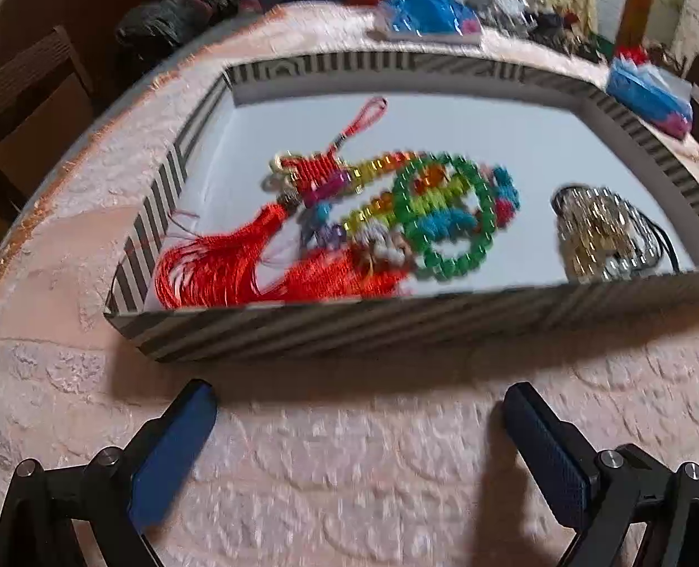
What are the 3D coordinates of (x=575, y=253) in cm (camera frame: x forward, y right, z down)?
(14.3, 11.1, -1.5)

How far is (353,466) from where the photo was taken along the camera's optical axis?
0.098m

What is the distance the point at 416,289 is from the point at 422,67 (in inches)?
8.09

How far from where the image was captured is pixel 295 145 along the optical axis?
7.85 inches

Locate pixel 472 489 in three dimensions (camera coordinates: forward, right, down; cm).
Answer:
(9.1, 3.9, 6.6)

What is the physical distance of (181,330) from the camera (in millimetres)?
97

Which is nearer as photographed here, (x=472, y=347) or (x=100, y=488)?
(x=100, y=488)

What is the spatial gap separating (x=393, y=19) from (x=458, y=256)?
0.389 meters

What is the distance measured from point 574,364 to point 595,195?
0.098 metres

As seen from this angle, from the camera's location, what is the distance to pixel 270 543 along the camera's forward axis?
0.082 m

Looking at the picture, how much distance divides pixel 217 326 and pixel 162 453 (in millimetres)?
41

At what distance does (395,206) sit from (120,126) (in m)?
0.293

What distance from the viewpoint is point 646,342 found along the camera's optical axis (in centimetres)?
11.6

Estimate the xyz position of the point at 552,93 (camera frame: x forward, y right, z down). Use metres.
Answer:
(0.242, 0.186, -0.178)

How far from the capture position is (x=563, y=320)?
4.61 inches

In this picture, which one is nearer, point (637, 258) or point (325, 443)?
point (325, 443)

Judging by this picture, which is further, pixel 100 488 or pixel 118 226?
pixel 118 226

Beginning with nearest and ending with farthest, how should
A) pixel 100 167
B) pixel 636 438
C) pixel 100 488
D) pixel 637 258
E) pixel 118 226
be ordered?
pixel 100 488
pixel 636 438
pixel 637 258
pixel 118 226
pixel 100 167

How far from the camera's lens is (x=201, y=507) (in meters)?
0.088

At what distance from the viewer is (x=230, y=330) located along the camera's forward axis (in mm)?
99

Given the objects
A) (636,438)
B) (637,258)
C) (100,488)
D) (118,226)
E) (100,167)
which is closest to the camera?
(100,488)

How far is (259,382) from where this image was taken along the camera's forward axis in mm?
115

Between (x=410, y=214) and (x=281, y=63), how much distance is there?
18.1cm
